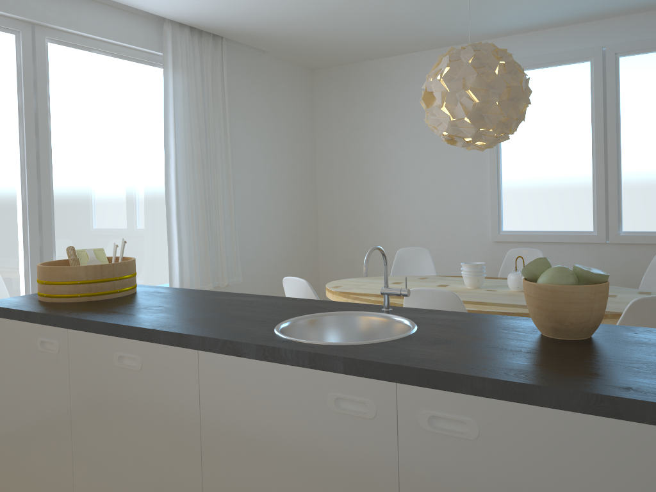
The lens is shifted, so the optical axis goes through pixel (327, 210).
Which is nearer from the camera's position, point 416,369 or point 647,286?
point 416,369

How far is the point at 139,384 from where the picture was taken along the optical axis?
5.56 ft

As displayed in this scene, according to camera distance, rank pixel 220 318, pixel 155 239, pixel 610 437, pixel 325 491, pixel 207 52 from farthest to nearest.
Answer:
pixel 207 52 > pixel 155 239 > pixel 220 318 > pixel 325 491 > pixel 610 437

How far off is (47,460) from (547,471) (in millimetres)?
1696

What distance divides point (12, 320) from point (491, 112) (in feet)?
8.23

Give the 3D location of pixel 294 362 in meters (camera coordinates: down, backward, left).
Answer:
(0.37, -1.38, 0.08)

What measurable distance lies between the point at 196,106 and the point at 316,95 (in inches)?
73.2

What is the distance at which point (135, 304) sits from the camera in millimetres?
2070

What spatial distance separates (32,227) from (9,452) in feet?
5.74

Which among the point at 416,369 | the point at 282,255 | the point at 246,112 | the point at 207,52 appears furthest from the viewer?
the point at 282,255

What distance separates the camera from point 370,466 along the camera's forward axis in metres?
1.28

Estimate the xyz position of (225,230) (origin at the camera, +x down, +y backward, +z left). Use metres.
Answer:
(0.17, -4.79, 0.87)

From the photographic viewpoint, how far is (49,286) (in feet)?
7.13

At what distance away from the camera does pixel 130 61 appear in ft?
13.7

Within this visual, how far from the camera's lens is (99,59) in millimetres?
3971

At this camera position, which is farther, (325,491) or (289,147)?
(289,147)

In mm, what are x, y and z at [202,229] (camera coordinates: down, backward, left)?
(154, -4501, 999)

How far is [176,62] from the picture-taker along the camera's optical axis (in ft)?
14.4

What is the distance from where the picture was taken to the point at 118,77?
4103 millimetres

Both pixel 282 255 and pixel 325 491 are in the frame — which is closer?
pixel 325 491

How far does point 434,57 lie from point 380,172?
4.00 ft

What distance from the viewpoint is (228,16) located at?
4.25 meters

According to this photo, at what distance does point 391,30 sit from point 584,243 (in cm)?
239
